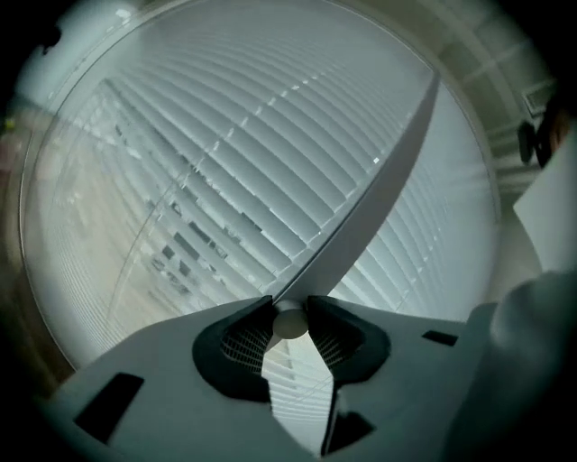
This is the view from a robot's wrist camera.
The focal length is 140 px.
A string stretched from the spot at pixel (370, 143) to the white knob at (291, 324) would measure 20.3 cm.
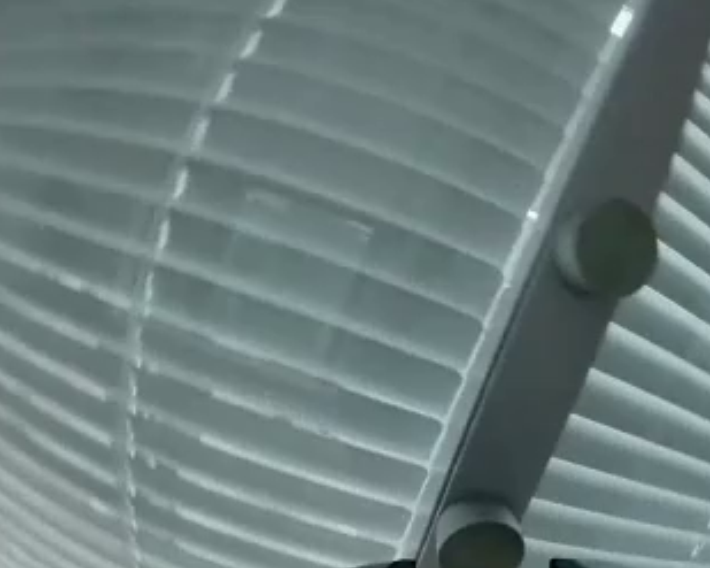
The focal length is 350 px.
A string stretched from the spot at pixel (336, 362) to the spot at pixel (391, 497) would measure 6.4 cm.
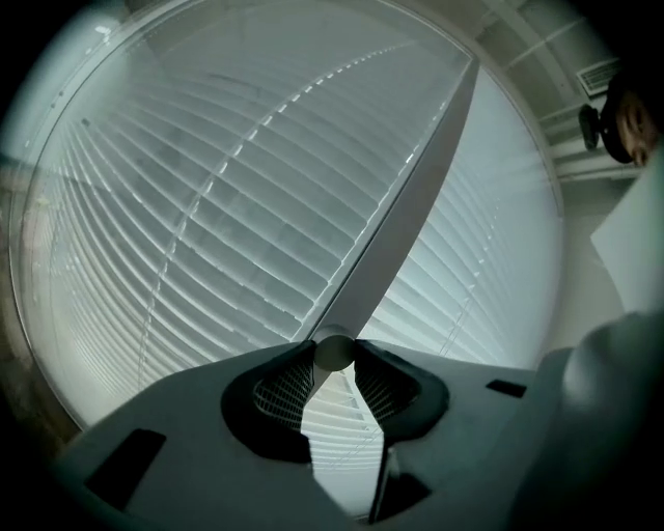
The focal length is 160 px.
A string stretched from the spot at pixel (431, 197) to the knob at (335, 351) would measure 13.7 cm.
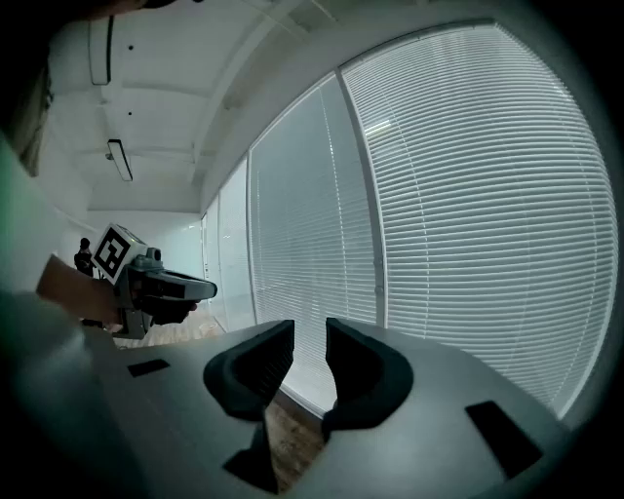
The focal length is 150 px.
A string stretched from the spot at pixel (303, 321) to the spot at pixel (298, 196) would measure 76.6 cm.
